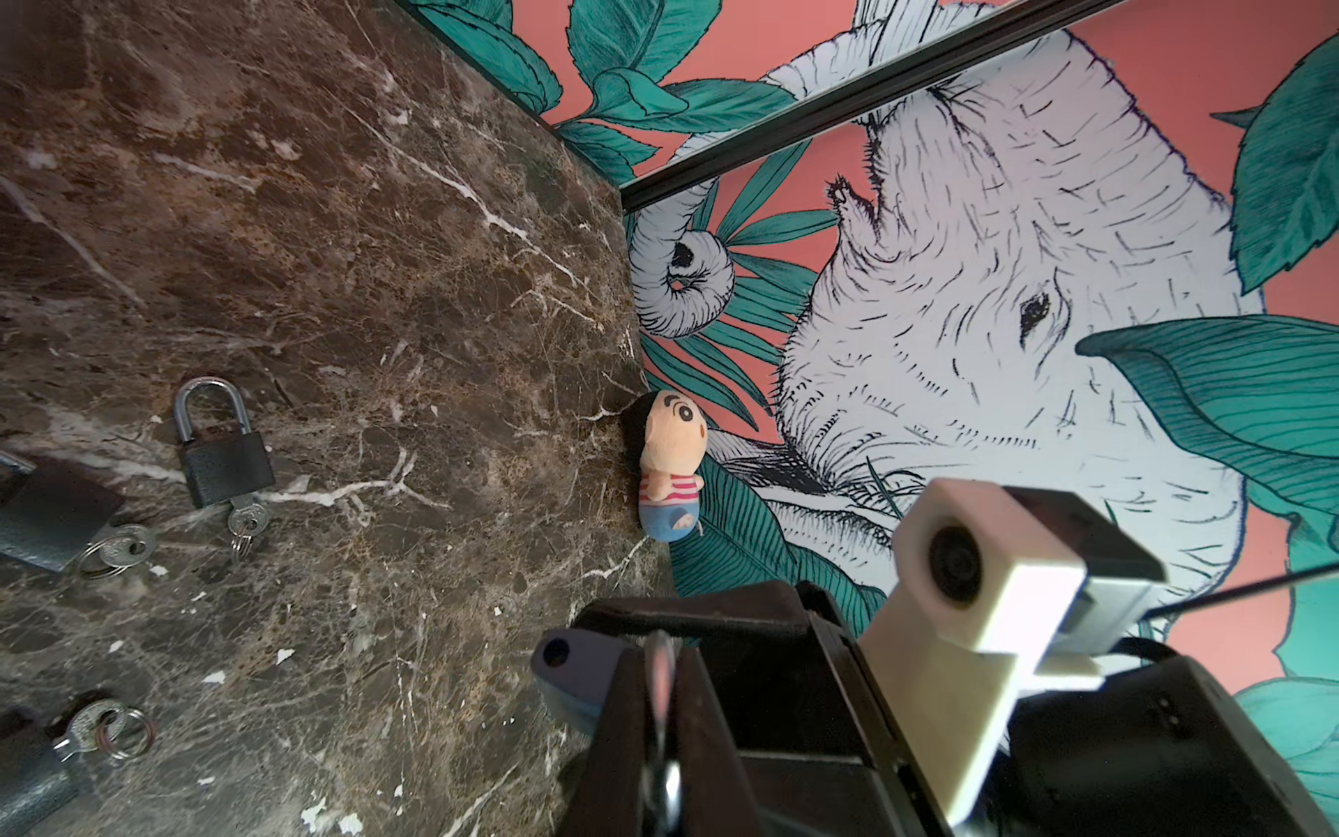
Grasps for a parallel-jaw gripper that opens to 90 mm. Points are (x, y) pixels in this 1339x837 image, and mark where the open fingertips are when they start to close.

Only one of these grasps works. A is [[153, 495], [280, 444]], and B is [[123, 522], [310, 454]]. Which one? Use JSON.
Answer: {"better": "A", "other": "blocked"}

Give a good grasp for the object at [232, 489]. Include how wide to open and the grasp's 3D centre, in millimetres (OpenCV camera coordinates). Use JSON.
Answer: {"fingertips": [[149, 478], [280, 442]], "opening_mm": 54, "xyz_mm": [-220, 26, 238]}

